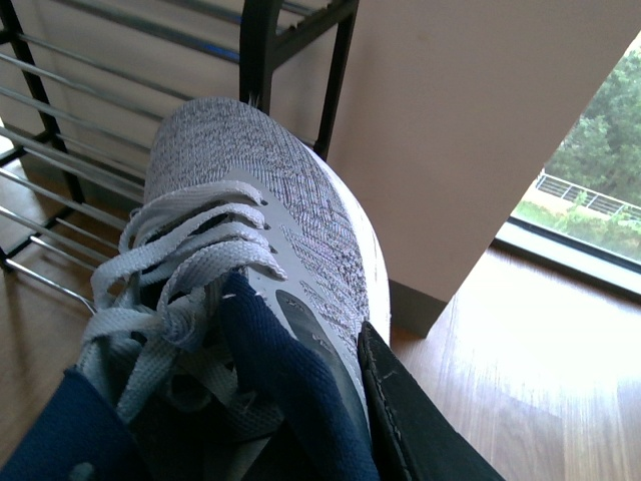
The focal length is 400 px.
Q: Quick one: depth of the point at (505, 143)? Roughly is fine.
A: That's 45 cm.
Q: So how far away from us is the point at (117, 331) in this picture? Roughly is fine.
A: Looks like 8 cm.
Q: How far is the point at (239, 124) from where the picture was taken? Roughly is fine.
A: The camera is 17 cm from the point at (239, 124).
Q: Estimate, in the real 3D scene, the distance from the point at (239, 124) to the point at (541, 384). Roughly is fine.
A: Around 82 cm.
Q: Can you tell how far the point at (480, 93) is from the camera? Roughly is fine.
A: 42 cm from the camera.
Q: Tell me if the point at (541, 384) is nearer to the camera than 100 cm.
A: Yes.
